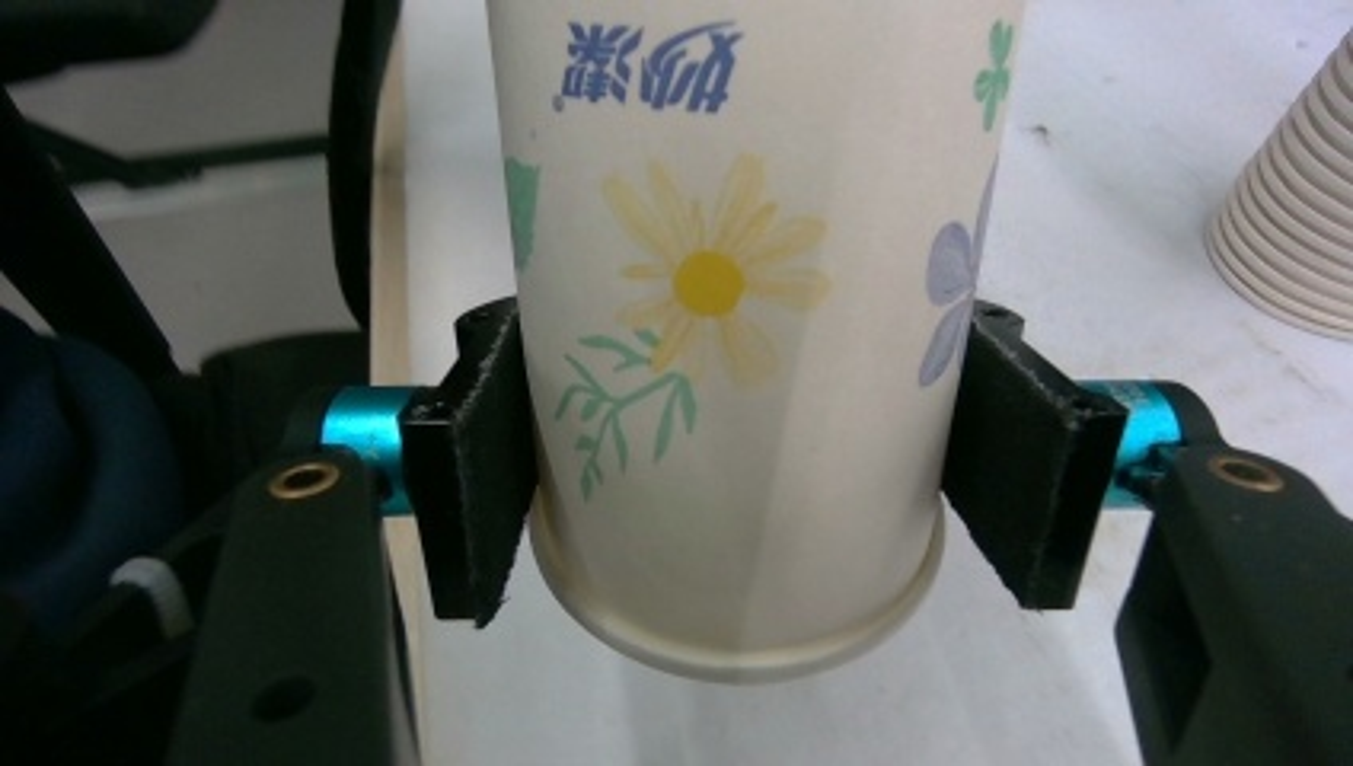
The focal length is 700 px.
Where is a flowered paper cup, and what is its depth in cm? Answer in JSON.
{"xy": [719, 288], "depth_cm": 7.1}
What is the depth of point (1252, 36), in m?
0.329
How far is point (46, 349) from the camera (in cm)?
29.1
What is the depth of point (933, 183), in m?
0.069
